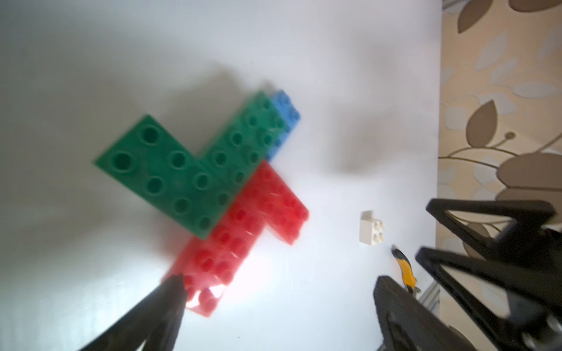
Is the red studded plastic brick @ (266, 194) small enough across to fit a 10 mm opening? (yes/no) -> No
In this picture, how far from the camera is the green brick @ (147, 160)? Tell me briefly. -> Looks like 94 mm.
